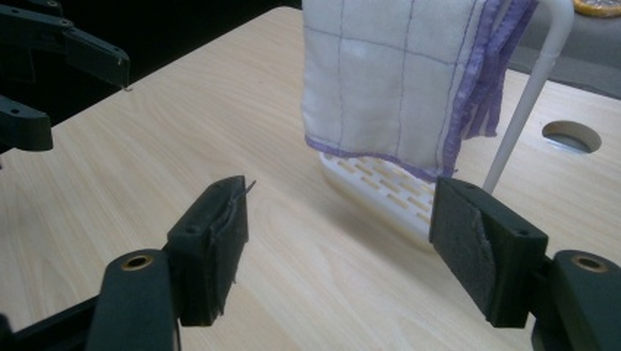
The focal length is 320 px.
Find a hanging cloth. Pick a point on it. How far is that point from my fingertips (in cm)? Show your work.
Where the fingertips would meet: at (335, 194), depth ≈ 11.2 cm
Hanging cloth: at (388, 81), depth ≈ 18.9 cm
Forward = object depth − fingertip depth = 18.9 − 11.2 = 7.7 cm
Right of the fingertips ≈ 3.8 cm
Down from the fingertips ≈ -6.3 cm
Total distance = √(forward² + right² + down²) = √(7.7² + 3.8² + (-6.3)²) = 10.6 cm
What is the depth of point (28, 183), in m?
0.395
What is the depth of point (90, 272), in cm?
29.8
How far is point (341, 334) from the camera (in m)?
0.233
